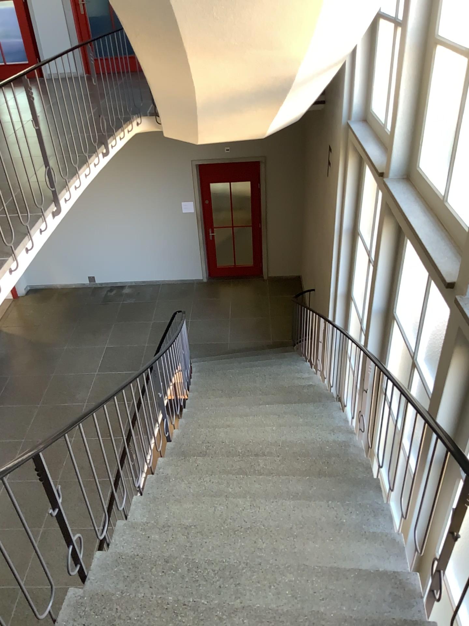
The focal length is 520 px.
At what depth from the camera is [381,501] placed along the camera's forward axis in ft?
10.8

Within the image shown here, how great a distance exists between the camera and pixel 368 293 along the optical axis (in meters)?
4.89

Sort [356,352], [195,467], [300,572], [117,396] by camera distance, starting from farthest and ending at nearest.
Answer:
1. [356,352]
2. [195,467]
3. [117,396]
4. [300,572]

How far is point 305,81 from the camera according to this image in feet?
13.0

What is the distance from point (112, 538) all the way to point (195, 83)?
3071mm

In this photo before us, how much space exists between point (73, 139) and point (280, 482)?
3109 millimetres

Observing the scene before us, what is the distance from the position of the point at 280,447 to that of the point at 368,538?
1390 mm

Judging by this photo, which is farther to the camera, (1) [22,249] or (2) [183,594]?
(1) [22,249]

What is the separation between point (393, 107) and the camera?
148 inches

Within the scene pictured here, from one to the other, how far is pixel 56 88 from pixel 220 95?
1260 mm

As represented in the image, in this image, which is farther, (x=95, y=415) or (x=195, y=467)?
(x=195, y=467)

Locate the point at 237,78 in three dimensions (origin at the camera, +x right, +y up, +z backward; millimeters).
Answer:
(25, 1622, -3682)

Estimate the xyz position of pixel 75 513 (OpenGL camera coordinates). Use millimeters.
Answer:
(-754, -990, -2473)

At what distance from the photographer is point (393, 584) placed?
2434 millimetres

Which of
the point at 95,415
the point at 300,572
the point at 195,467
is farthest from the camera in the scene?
the point at 195,467

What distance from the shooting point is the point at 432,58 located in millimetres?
3361

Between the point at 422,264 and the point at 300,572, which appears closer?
the point at 300,572

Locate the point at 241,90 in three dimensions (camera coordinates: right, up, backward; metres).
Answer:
(0.06, 1.65, -3.95)

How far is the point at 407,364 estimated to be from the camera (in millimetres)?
4105

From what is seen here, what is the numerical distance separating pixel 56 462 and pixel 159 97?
319cm

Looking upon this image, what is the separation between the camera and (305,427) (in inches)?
181

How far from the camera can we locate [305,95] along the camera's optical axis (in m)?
4.33

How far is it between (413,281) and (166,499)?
7.65 feet
